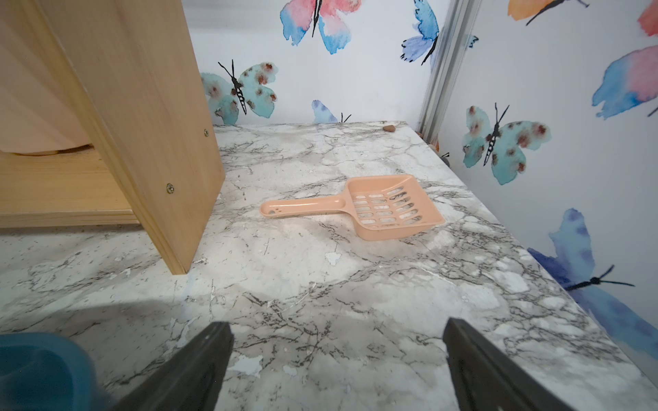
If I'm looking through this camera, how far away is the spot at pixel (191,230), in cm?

22 cm

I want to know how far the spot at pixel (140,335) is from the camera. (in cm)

17 cm

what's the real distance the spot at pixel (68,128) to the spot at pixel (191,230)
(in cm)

12 cm

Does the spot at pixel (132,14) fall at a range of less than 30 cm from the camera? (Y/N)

Y

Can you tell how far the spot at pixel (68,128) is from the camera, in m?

0.19 m

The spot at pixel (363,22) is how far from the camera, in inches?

16 in

